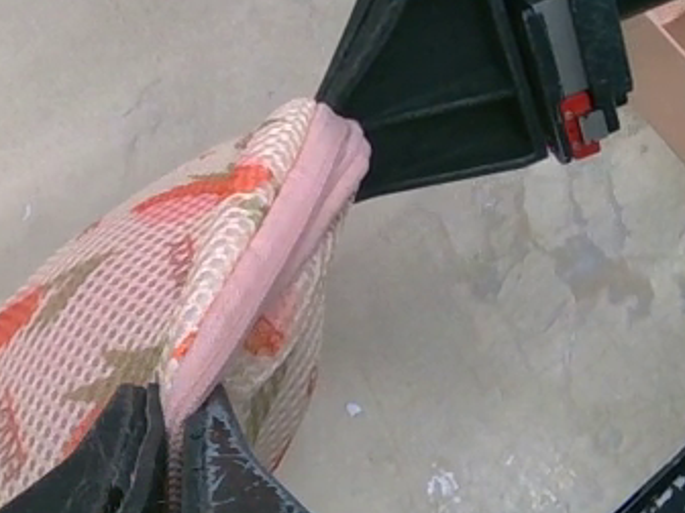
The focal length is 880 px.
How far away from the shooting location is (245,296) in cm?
14.5

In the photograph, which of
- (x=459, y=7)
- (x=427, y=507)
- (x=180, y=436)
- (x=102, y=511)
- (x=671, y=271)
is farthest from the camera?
(x=671, y=271)

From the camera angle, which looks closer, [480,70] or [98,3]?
[480,70]

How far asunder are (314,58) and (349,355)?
0.437ft

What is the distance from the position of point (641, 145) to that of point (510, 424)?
0.485 feet

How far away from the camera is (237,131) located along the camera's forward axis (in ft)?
1.22

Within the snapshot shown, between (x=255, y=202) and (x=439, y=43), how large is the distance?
0.12 metres

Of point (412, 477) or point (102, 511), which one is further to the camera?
point (412, 477)

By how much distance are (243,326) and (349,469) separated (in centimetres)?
21.7

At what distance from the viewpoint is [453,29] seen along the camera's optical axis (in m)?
0.25

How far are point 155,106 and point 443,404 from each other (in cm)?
17.2

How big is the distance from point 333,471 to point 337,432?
0.049 feet

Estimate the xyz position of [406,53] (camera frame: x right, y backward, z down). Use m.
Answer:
(0.017, -0.253, -0.057)

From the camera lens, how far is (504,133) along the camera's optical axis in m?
0.27

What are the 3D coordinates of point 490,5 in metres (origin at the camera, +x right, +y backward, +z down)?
(0.037, -0.234, -0.065)

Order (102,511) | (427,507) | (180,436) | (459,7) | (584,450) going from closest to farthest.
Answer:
(102,511), (180,436), (459,7), (427,507), (584,450)

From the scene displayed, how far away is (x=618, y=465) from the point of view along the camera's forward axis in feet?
1.24

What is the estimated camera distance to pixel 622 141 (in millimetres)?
422

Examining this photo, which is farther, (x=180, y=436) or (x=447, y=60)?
(x=447, y=60)

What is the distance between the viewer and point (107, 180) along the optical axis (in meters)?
0.35

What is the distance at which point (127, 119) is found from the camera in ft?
1.19

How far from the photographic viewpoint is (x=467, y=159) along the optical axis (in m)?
0.27

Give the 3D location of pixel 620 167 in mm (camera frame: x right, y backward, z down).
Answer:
(124, -418, -40)
